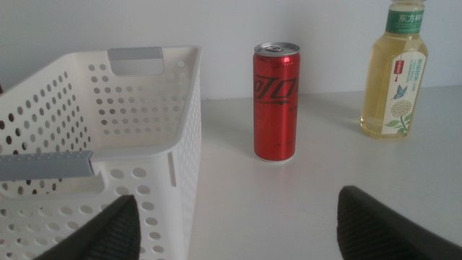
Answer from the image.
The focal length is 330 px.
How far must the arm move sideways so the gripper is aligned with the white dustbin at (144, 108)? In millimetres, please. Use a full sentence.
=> The left/right displacement of the white dustbin at (144, 108) relative to the tool tip is 130 millimetres left.
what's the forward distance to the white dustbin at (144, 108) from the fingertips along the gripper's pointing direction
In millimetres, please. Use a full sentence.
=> Only counting the approach direction, the white dustbin at (144, 108) is forward of the fingertip plane by 355 millimetres.
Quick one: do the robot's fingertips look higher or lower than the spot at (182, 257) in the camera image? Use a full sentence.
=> The robot's fingertips are higher in the camera image.
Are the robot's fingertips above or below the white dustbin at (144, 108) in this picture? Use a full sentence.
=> In the picture, the robot's fingertips are below the white dustbin at (144, 108).
